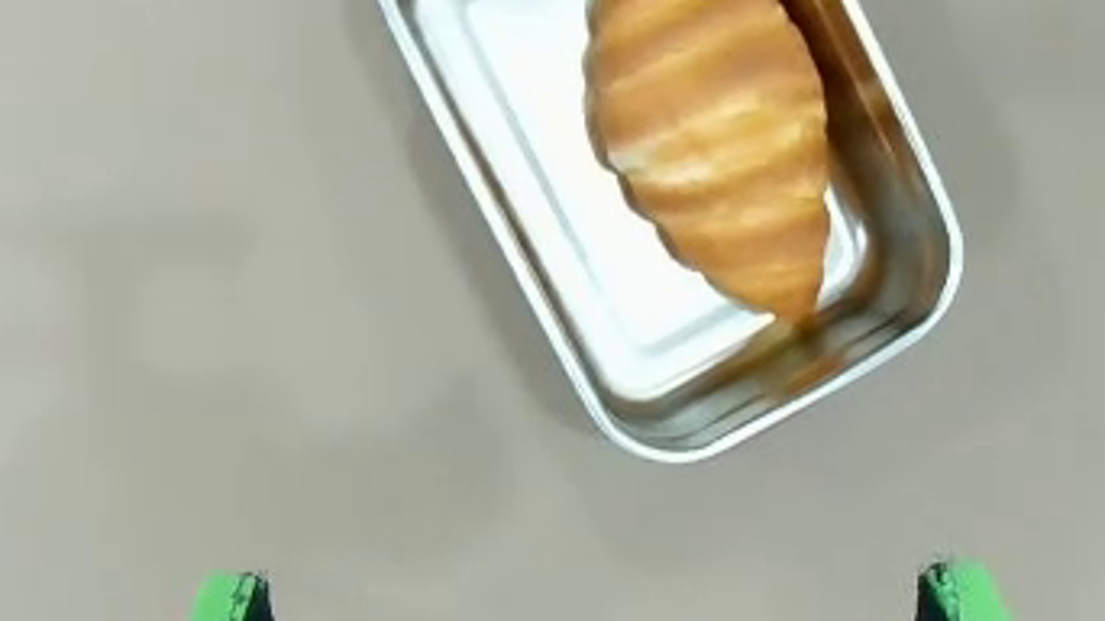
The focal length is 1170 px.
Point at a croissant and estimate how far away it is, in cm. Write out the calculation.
Location: (705, 95)
Edges: (589, 97), (822, 97)
Apparent size = 822 − 589 = 233 px
Physical size ≈ 7.1 cm
Depth = focal length × physical size ÷ apparent size = 1170 × 7.1 ÷ 233 = 35.7 cm
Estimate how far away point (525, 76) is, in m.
0.372
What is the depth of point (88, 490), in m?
0.364
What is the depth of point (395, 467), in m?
0.378
